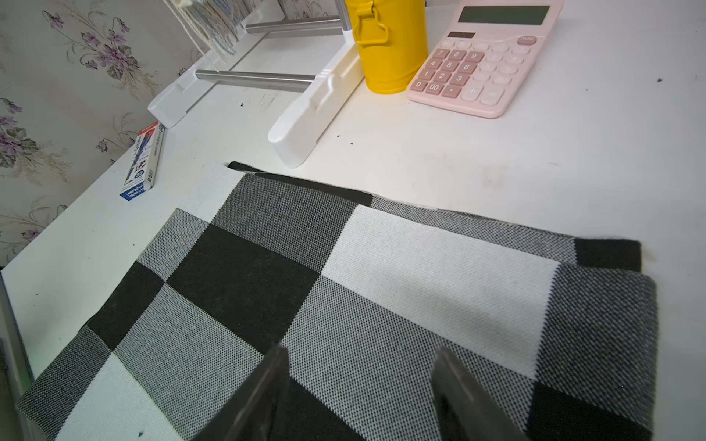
- tcp to the yellow pencil cup at x=388, y=23 along the approach axis, how far
Answer in cm. Number only.
= 26.9
- The pink calculator at x=469, y=78 — how much sideways and how much up or down to line up (cm)?
= right: 12.6, up: 9.5
- Q: in the gripper's own frame, how should the end effector translate to align with the yellow pencil cup at x=388, y=23 (cm)?
= right: 3.3, up: 14.6
- remaining gripper advance to the pink calculator at x=469, y=78 (cm)? Number only.
= 25.4
